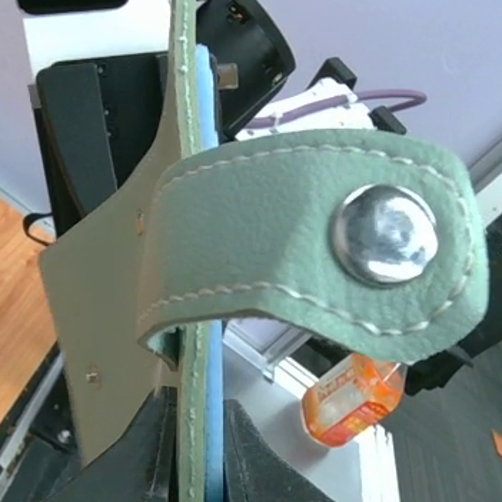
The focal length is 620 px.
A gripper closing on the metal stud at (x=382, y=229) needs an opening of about 0.5 inches.
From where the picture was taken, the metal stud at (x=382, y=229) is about 2.7 inches away.
